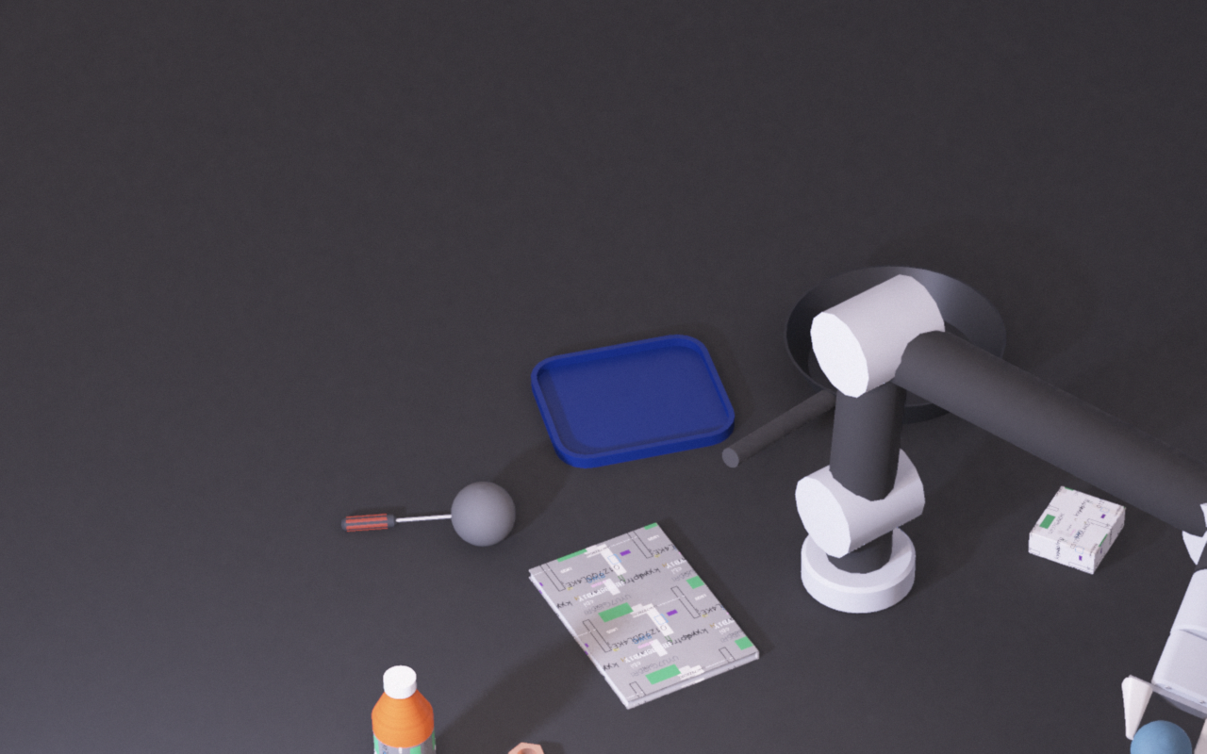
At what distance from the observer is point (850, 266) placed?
4.371 meters

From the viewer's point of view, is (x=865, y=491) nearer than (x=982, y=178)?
Yes

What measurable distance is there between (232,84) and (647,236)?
1.901 ft

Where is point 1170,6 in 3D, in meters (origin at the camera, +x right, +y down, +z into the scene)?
(0.689, -0.451, 4.741)

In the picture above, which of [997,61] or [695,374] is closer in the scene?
[695,374]

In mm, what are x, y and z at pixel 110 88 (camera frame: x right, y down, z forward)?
(-588, -345, 4659)

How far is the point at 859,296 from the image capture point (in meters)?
3.746

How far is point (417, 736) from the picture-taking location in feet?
12.064

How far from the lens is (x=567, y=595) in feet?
12.987

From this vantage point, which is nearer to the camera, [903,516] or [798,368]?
[903,516]

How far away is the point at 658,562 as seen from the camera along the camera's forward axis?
399.3 cm

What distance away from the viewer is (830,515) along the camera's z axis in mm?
3881

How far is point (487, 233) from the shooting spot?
4.430 m

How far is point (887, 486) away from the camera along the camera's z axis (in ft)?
12.698

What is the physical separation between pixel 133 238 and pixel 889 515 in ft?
3.377

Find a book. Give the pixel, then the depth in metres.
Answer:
[643, 615], 3.933 metres

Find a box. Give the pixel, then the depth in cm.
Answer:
[1077,530], 399.1 cm

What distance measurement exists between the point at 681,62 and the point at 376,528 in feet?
2.897

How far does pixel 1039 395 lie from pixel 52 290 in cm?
122.3
